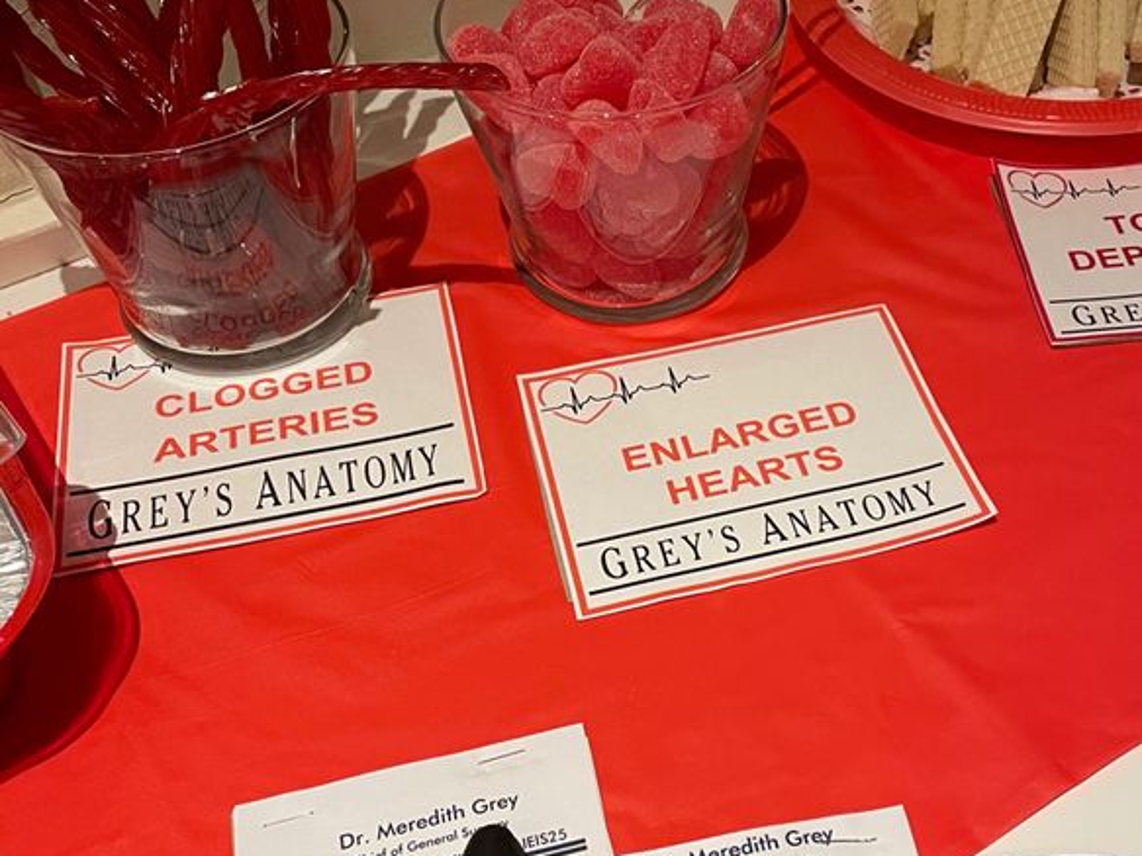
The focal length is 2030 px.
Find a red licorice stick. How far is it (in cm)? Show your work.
Pixel: (328, 81)
Edge pixels: (167, 132), (492, 65)
Apparent span = √((492 − 167)² + (132 − 65)²) = 332 px
True span ≈ 10.2 cm
Distance from the camera = focal length × true span ÷ apparent span = 2030 × 10.2 ÷ 332 = 62.4 cm
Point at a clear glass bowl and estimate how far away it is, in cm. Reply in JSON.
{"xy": [619, 165], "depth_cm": 65.4}
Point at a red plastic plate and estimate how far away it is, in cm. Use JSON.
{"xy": [1045, 112], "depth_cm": 75.7}
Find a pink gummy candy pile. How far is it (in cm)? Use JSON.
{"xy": [623, 126], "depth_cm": 64.9}
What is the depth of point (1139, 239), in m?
0.74
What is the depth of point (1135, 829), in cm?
58.4
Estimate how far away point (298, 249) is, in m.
0.68
